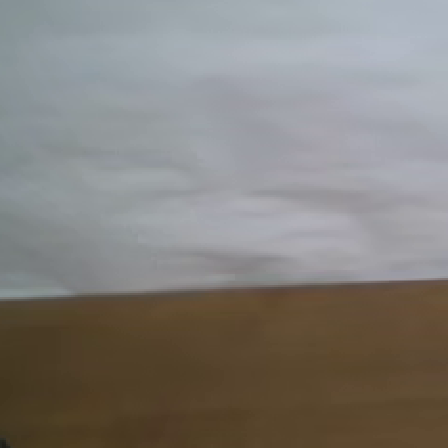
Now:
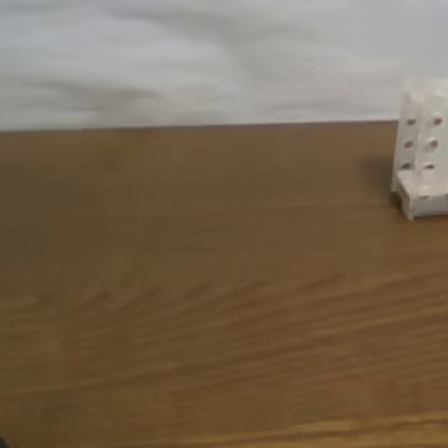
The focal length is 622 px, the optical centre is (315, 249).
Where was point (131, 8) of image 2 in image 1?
[266, 189]
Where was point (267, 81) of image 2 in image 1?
[392, 244]
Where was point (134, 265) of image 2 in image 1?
out of view
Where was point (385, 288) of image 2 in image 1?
out of view
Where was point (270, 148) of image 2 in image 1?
[395, 315]
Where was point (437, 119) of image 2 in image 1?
out of view
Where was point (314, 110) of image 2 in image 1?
[438, 268]
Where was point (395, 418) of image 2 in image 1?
out of view
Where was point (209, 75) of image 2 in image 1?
[337, 241]
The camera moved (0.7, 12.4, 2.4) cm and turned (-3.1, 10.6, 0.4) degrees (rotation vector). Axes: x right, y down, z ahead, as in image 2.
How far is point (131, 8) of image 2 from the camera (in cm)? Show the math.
Match in image 1: (266, 189)
Lens distortion: small
Corrected for the turn = (266, 189) rotated by (3.1, -10.6, -0.4) degrees = (146, 153)
Shift in y = 153 - 8 = 145 px
Pixels from centre = 153 - 249 = -96 px
Depth = (focal length * move down - pixels from centre * move ahead) / shift = (622 * 12.4 - (-96) * 2.4) / 145 = (7712.8 - (-230.4)) / 145 = 7943.2 / 145 = 54.8 cm
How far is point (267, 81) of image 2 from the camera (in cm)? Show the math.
Match in image 1: (392, 244)
Lens distortion: small
Corrected for the turn = (392, 244) rotated by (3.1, -10.6, -0.4) degrees = (276, 210)
Shift in y = 210 - 81 = 129 px
Pixels from centre = 210 - 249 = -39 px
Depth = (focal length * move down - pixels from centre * move ahead) / shift = (622 * 12.4 - (-39) * 2.4) / 129 = (7712.8 - (-93.6)) / 129 = 7806.4 / 129 = 60.5 cm
